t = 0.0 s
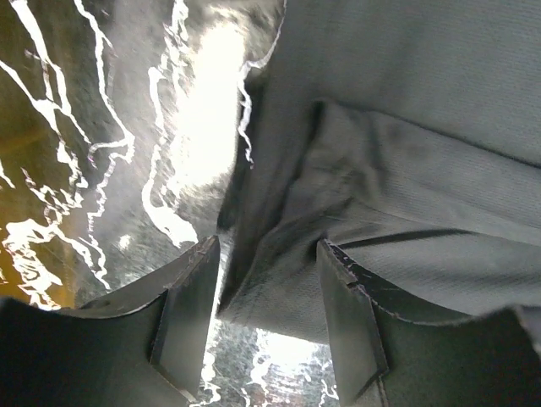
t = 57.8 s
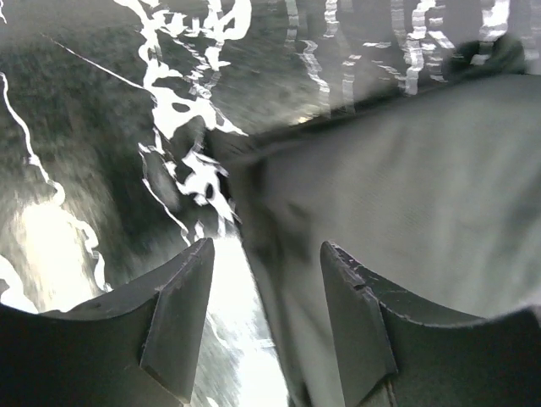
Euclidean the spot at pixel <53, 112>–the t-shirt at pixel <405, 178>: 178 millimeters
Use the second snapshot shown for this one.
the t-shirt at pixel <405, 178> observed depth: 190 millimeters
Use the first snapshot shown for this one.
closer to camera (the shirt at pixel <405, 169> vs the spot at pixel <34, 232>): the shirt at pixel <405, 169>
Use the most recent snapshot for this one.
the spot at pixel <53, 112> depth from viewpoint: 133 millimeters
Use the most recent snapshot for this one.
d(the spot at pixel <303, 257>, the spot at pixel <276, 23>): 119 millimeters
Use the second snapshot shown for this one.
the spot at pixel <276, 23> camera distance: 162 millimeters
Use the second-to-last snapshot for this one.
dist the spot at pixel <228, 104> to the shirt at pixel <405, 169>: 73 millimeters
